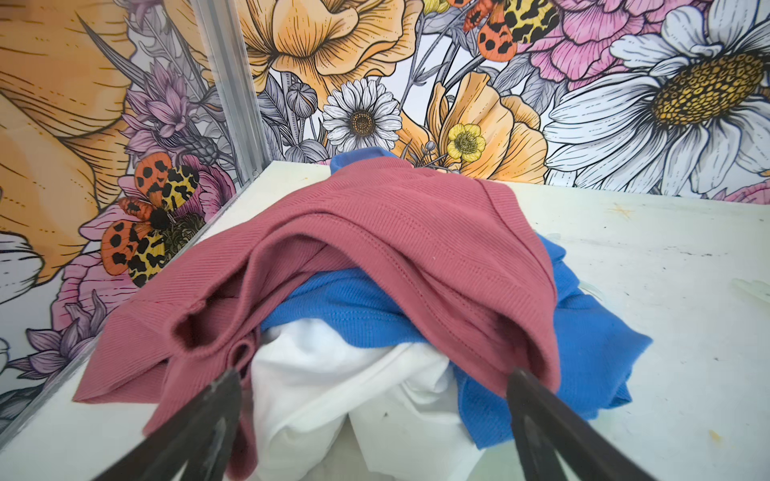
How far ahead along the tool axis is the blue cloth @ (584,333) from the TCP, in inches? Around 2 inches forward.
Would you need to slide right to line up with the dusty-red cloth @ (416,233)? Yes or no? yes
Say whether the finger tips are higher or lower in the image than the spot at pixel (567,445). The finger tips are higher in the image.
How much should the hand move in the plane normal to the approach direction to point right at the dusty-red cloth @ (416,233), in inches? It's 1 inch right and 1 inch up.
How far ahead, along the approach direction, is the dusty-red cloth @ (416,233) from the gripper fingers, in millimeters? 62 millimeters or so.
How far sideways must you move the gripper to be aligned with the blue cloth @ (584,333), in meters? Should be 0.13 meters right.
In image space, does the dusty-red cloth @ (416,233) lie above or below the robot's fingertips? In the photo, the dusty-red cloth @ (416,233) is above the robot's fingertips.
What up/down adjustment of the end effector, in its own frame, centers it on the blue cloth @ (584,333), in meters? The gripper should go 0.04 meters down.
